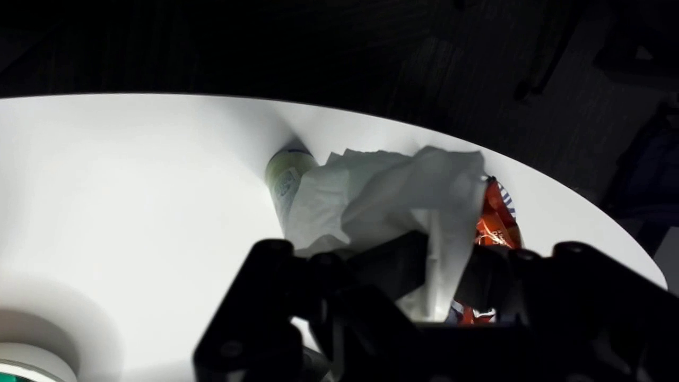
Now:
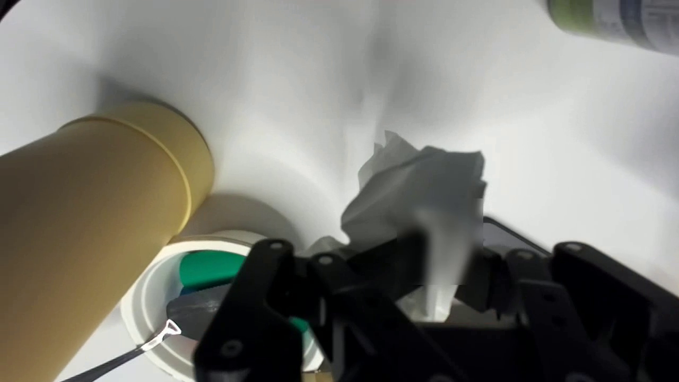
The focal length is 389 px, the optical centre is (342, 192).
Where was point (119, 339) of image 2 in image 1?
out of view
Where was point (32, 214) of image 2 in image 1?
out of view
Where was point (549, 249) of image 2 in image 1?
hidden
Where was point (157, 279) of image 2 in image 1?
out of view
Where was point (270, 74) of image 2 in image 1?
[48, 212]
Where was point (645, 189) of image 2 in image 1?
hidden
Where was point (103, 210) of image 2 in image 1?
out of view
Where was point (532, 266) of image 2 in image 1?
on the gripper
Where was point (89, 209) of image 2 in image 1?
out of view
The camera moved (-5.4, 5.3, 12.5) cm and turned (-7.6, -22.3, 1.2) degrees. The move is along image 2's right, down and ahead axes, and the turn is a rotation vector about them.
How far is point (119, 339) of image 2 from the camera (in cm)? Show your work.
Same point in image 1: out of view, so can't triangulate
Estimated depth ≈ 38.9 cm
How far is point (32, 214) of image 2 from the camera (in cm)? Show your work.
Same point in image 1: out of view, so can't triangulate
Estimated depth ≈ 15.4 cm
